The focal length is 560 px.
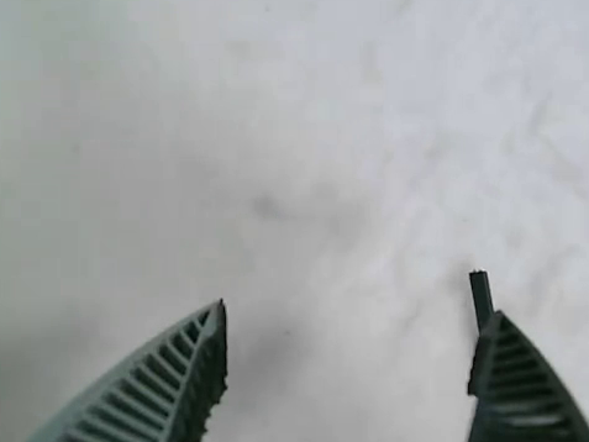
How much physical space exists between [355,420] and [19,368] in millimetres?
93

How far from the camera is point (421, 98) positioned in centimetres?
16.5

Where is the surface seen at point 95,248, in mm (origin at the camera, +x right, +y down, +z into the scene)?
(-56, 8, 154)

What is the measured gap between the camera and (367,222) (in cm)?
16.0

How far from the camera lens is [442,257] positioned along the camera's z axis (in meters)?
0.16

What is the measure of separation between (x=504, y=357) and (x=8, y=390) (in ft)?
0.41

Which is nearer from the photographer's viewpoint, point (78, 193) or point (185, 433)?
point (185, 433)

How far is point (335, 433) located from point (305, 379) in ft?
0.05

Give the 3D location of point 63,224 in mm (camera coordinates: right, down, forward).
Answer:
(-65, 1, 155)

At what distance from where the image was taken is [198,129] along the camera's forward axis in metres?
0.16

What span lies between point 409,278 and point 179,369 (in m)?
0.08

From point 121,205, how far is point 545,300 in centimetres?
12.2

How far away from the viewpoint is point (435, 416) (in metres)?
0.15

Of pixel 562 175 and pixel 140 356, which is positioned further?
pixel 562 175

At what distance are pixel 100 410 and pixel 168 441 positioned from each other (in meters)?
0.01

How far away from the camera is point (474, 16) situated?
16.8cm

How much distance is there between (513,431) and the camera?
3.63 inches

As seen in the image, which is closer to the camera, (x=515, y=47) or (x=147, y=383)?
(x=147, y=383)

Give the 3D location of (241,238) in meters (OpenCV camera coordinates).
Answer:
(-0.015, 0.005, 0.157)

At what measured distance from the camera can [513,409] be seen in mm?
96

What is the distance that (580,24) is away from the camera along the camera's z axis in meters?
0.17
